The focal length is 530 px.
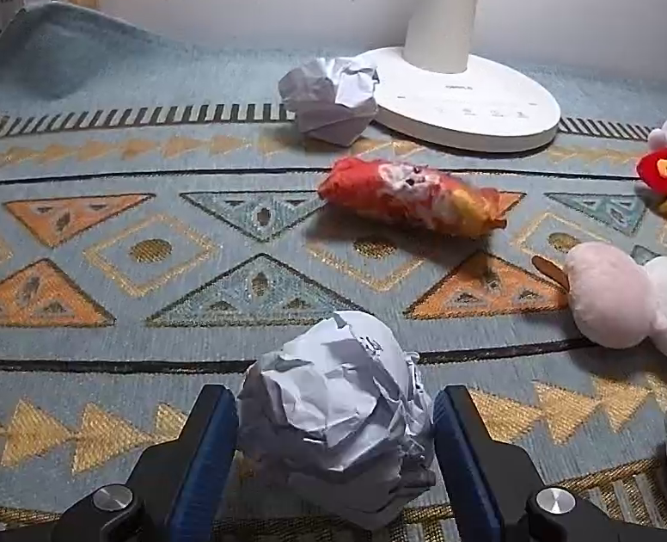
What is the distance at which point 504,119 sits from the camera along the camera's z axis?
1.028 feet

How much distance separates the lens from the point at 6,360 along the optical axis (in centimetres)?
16.9

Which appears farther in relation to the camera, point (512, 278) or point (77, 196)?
point (77, 196)

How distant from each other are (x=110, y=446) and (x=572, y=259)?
187 millimetres

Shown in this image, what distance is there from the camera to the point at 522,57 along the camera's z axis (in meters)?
0.43

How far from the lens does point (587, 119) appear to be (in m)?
0.37

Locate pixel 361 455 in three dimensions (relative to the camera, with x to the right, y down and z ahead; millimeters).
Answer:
(6, 37, 101)

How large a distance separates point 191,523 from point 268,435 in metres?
0.03

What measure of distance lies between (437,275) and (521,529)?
6.15 inches

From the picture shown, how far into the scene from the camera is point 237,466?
151 millimetres

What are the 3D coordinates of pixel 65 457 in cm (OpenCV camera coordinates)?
(-8.4, 5.9, 14.5)

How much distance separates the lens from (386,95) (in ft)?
1.05

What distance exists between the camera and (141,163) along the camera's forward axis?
274mm

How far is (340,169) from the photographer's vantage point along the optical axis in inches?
9.06

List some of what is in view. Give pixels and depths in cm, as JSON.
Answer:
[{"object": "white desk lamp", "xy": [465, 101], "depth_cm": 32.8}, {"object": "three-ball plush", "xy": [663, 299], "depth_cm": 18.6}, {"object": "crumpled paper ball", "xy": [336, 411], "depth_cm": 10.3}, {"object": "snack packet", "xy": [413, 196], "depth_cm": 22.2}]

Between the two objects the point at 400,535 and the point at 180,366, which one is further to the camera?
the point at 180,366

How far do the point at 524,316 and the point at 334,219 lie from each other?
3.82 inches

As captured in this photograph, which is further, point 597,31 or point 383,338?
point 597,31
